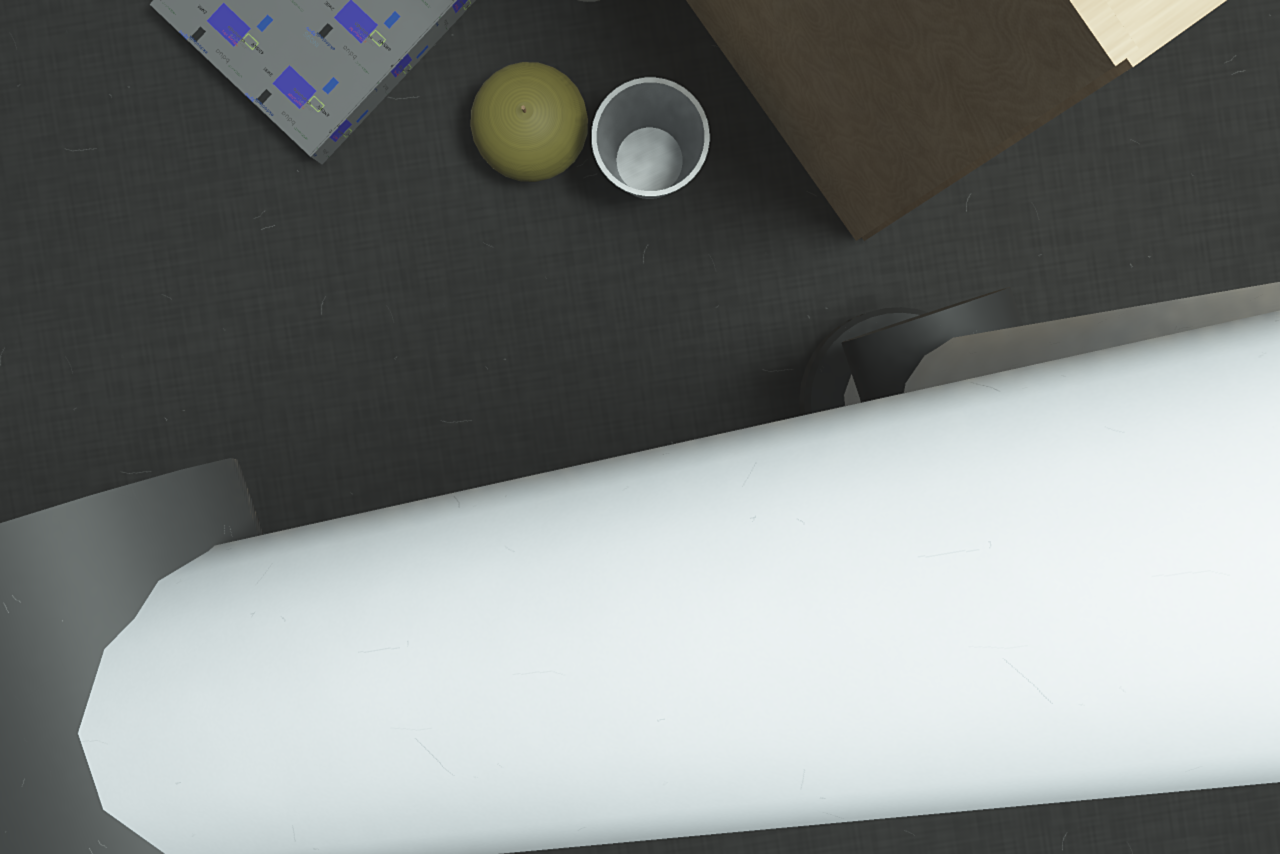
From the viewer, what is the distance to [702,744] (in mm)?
217

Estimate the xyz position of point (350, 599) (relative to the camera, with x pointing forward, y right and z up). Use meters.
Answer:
(0.247, -0.056, -0.033)

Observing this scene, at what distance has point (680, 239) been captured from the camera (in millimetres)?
904

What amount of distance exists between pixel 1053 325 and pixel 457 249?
50.0 centimetres

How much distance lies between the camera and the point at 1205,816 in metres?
0.916

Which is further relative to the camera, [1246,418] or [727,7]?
[727,7]

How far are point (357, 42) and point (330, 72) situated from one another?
1.07 inches

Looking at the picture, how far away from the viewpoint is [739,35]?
82.6cm

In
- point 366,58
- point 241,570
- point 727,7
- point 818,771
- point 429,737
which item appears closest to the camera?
point 818,771

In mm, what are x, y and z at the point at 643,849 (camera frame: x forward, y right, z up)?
(917, 2, -302)

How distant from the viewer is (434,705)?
0.234 meters

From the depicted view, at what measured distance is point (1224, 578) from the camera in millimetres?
182

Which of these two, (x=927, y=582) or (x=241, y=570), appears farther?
(x=241, y=570)

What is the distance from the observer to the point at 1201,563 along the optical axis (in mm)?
183

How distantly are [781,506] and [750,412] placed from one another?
69.5cm

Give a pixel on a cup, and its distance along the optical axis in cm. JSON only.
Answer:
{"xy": [650, 137], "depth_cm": 89.7}

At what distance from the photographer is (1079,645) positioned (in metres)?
0.191

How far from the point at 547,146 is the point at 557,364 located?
15.5cm
